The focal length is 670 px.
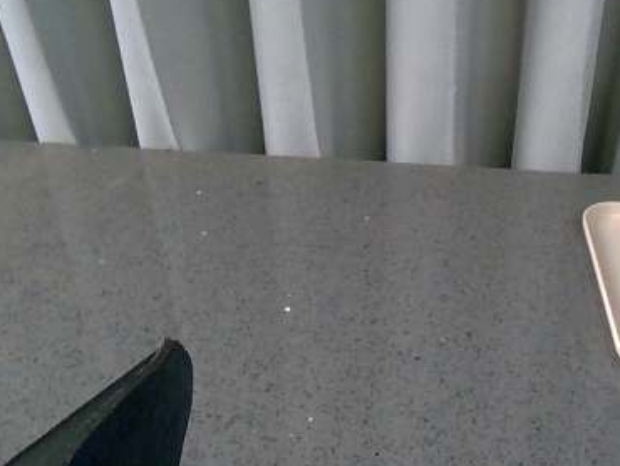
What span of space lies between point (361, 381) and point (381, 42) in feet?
1.181

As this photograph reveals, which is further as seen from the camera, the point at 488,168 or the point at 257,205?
the point at 488,168

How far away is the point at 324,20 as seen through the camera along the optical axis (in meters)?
0.627

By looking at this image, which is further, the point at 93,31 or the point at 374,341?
the point at 93,31

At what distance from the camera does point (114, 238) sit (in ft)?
1.970

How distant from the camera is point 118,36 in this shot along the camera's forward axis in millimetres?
660

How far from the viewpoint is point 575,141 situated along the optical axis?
2.131 ft

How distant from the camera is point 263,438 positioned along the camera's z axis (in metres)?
0.394

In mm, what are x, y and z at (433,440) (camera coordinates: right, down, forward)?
(72, 120, 382)

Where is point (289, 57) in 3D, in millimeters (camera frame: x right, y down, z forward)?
(-18, -167, 642)

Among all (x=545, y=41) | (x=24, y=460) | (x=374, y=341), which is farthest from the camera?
(x=545, y=41)

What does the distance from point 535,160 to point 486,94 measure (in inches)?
3.38

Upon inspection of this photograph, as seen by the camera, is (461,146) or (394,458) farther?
(461,146)

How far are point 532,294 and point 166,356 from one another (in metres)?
0.440

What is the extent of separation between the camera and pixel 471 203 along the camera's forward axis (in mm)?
622

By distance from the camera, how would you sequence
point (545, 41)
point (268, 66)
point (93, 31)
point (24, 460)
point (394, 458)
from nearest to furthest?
point (24, 460) → point (394, 458) → point (545, 41) → point (268, 66) → point (93, 31)

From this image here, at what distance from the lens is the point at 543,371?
42.3 cm

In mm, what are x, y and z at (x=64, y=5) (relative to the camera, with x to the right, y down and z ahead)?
(-239, -224, 687)

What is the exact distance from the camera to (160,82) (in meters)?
0.674

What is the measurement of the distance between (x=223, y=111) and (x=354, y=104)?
145 mm

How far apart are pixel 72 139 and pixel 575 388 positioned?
59.3 centimetres

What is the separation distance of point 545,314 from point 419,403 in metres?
0.131

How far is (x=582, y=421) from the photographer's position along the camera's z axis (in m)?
0.383
